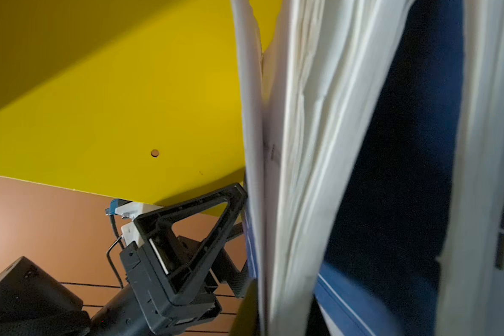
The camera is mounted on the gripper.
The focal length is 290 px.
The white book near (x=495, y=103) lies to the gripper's right.
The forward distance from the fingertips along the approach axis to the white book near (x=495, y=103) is 0.5 inches.
